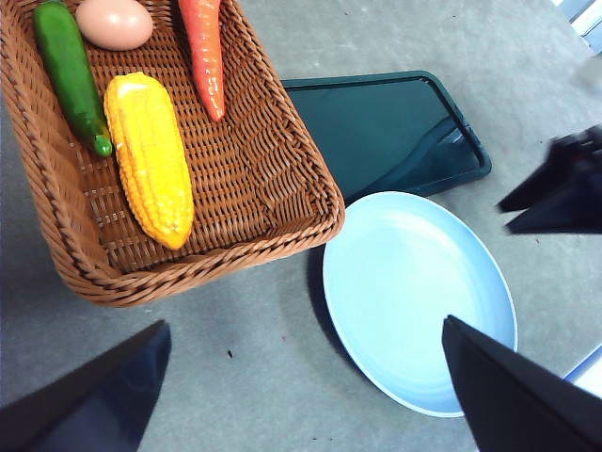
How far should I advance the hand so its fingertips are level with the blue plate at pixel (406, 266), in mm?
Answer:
About 268 mm.
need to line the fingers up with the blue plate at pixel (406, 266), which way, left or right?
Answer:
Right for the blue plate at pixel (406, 266).
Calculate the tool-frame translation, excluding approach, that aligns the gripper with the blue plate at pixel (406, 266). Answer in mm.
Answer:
The alignment correction needed for the blue plate at pixel (406, 266) in the end effector's frame is 94 mm to the right and 109 mm down.
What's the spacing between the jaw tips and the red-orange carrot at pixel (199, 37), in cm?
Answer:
That's about 32.8 cm.
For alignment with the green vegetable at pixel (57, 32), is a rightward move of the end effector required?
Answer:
No.
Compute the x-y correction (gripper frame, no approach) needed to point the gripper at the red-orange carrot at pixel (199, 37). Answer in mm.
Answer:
Move 94 mm to the left and 94 mm up.
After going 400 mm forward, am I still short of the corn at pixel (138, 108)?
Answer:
No.
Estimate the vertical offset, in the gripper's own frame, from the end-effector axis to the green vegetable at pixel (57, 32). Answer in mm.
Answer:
The TCP, moving up or down in the gripper's frame to center on the green vegetable at pixel (57, 32), needs to go 95 mm up.
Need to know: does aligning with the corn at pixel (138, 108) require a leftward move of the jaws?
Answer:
Yes.
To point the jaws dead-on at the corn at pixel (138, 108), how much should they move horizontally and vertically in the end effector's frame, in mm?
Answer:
In the end effector's frame, pointing the fingers straight at the corn at pixel (138, 108) calls for a shift of 121 mm to the left and 43 mm up.
